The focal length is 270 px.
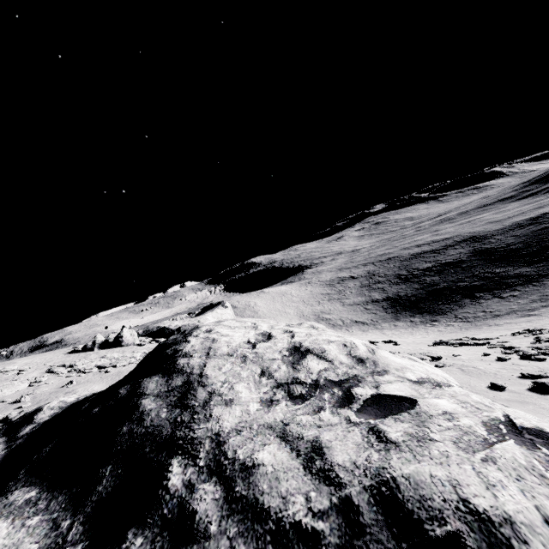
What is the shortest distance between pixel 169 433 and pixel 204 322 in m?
44.5

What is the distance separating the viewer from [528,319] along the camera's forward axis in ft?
127

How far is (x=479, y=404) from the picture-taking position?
4617 mm

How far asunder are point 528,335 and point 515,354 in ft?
42.4

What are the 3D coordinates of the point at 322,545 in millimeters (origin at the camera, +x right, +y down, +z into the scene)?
(488, 2782, 2812)

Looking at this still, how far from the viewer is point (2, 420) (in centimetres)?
1348

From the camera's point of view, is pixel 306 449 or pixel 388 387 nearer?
pixel 306 449

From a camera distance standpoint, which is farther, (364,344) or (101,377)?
(101,377)

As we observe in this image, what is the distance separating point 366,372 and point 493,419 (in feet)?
7.82

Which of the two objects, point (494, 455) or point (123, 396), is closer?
point (494, 455)

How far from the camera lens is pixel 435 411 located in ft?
13.9

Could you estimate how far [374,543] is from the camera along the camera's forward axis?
8.89 ft

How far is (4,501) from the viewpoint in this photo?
436cm

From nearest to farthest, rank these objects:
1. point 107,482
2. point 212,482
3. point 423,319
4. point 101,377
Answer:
1. point 212,482
2. point 107,482
3. point 101,377
4. point 423,319

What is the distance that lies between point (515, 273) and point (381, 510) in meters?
76.6

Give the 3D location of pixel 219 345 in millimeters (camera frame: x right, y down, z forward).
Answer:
(-1386, 1772, 6875)

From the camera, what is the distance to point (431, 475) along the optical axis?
122 inches

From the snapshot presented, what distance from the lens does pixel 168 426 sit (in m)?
4.77

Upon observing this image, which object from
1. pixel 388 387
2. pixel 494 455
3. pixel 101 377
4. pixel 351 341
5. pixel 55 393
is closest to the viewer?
pixel 494 455

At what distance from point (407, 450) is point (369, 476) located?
2.02ft

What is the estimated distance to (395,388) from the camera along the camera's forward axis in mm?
5352

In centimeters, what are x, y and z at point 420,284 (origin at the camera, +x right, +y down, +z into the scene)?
(4146, 280, 7781)

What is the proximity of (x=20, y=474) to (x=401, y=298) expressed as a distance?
80.4 metres
